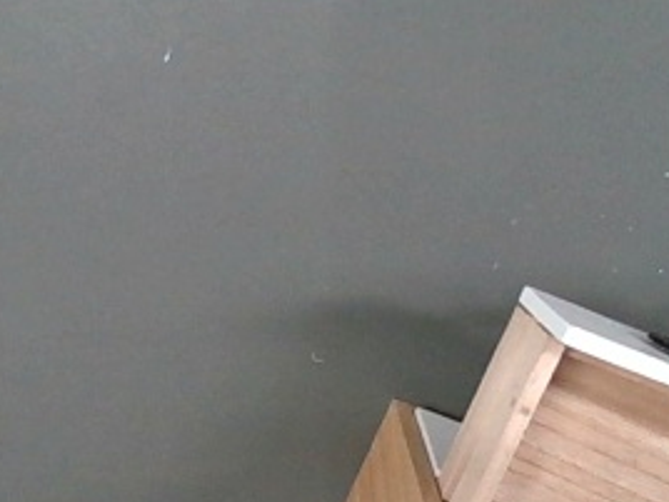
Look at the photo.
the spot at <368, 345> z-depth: 61 cm
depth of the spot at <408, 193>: 59 cm
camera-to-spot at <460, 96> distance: 58 cm
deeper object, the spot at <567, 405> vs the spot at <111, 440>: the spot at <111, 440>
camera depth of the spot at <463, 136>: 59 cm
